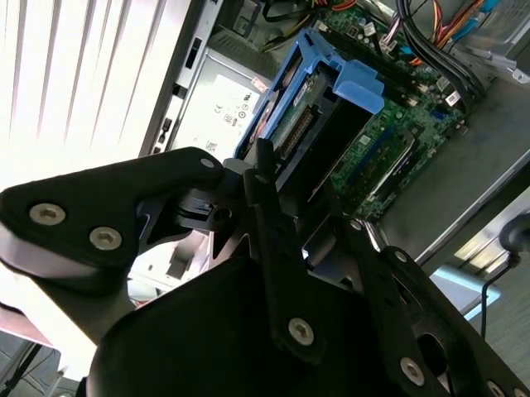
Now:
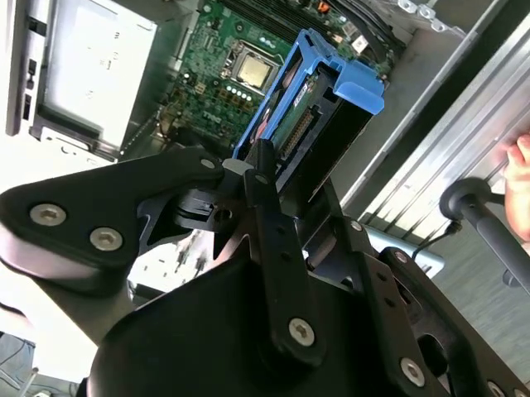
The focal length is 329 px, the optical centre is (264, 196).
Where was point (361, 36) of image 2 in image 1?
[455, 91]
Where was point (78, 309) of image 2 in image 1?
on the gripper
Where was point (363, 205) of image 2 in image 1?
[453, 249]
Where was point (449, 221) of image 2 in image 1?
[507, 253]
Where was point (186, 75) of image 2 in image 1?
hidden
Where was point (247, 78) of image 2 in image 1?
hidden
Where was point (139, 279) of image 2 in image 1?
hidden
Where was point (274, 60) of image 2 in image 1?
hidden
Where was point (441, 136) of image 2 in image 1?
hidden
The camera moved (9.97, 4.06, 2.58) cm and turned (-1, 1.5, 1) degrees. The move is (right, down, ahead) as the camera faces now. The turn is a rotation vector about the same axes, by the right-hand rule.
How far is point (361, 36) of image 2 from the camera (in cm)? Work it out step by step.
In image 1: (455, 91)
Lens distortion: small
Without the rotation = (455, 91) rotated by (1, -1.5, -1) degrees = (443, 83)
Disparity in x = 443 − 361 = 82 px
Pixels from centre = 443 − 264 = 179 px
Depth = (focal length × move right − pixels from centre × move ahead) / disparity = (329 × 9.97 − 179 × 2.58) / 82 = (3280.13 − 461.82) / 82 = 2818.31 / 82 = 34.4 cm
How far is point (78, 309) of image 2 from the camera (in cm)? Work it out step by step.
In image 1: it moves with the camera, so can't triangulate
Estimated depth ≈ 6.4 cm
